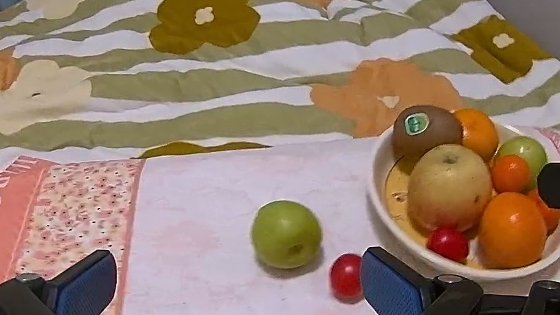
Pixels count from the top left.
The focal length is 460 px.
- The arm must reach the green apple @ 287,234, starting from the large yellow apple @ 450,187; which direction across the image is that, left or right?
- Left.
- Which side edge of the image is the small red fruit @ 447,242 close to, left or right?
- Right.
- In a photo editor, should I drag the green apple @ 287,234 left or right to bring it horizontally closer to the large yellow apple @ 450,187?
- Right.
